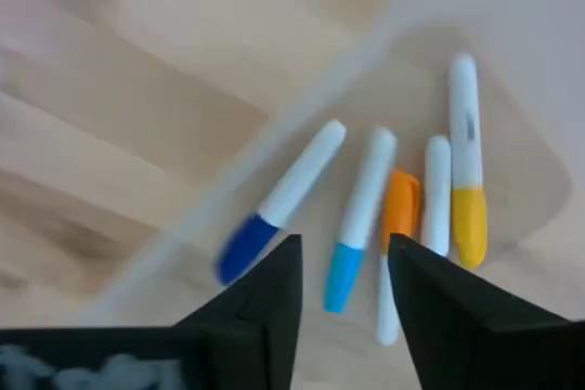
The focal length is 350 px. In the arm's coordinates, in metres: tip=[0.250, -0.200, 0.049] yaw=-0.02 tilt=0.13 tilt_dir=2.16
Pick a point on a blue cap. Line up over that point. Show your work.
Blue cap: pixel (346, 261)
Going straight down, the gripper lands at: (350, 210)
Offset right in the image: about -0.001 m
Offset up in the image: about -0.024 m
Image right, in the arm's axes = (cos(yaw), sin(yaw)) = (cos(-0.02), sin(-0.02)) = (1.000, -0.020)
Image up, in the arm's axes = (-sin(yaw), cos(yaw)) = (0.020, 1.000)
Move = offset right * image right + offset up * image up = -0.001 * (1.000, -0.020) + (-0.024) * (0.020, 1.000) = (-0.001, -0.024) m
Goal = tip + move = (0.250, -0.200) + (-0.001, -0.024) = (0.249, -0.224) m
Length of the move = sqrt((-0.001)^2 + (-0.024)^2) = 0.024 m
Lined up to begin with (within 0.02 m)? 0.024 >= 0.02, so no
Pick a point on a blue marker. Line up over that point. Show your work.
Blue marker: pixel (261, 225)
Going straight down, the gripper lands at: (350, 210)
Offset right in the image: about -0.038 m
Offset up in the image: about -0.007 m
Image right, in the arm's axes = (cos(yaw), sin(yaw)) = (cos(-0.02), sin(-0.02)) = (1.000, -0.020)
Image up, in the arm's axes = (-sin(yaw), cos(yaw)) = (0.020, 1.000)
Move = offset right * image right + offset up * image up = -0.038 * (1.000, -0.020) + (-0.007) * (0.020, 1.000) = (-0.038, -0.006) m
Goal = tip + move = (0.250, -0.200) + (-0.038, -0.006) = (0.212, -0.206) m
Length of the move = sqrt((-0.038)^2 + (-0.006)^2) = 0.038 m
Lined up to begin with (within 0.02 m)? 0.038 >= 0.02, so no
